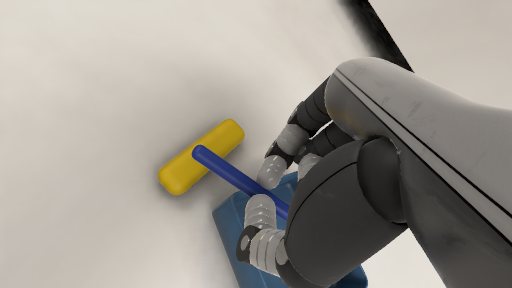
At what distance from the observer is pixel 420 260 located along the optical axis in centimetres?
43.3

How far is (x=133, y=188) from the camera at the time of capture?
10.43 inches

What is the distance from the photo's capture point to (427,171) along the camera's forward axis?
0.080 meters

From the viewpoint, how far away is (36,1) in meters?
0.298

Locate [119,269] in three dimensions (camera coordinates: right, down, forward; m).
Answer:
(-0.113, 0.104, 0.231)

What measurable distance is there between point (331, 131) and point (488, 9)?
0.483 meters

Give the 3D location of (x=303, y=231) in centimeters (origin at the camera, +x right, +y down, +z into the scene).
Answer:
(2.0, 3.6, 11.7)

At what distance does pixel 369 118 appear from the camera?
0.112 metres

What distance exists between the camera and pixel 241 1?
19.46 inches

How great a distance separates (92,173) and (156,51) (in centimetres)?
17.4

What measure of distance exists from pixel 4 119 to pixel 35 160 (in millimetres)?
44

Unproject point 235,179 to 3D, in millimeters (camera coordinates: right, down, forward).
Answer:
(-16, 27, 214)

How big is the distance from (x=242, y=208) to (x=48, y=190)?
0.179 m

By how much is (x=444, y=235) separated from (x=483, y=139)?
2.7 cm

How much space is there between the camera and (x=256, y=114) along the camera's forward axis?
39.1 centimetres

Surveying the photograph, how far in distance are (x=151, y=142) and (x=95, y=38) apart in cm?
13.8

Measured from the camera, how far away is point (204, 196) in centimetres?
29.8

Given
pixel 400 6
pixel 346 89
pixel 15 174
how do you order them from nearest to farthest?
pixel 346 89 < pixel 15 174 < pixel 400 6

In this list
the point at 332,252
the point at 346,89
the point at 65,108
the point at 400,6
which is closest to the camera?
the point at 332,252

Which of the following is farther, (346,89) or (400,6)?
(400,6)

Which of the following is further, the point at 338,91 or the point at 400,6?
the point at 400,6

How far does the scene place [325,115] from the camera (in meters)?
0.191

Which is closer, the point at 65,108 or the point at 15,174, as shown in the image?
the point at 15,174
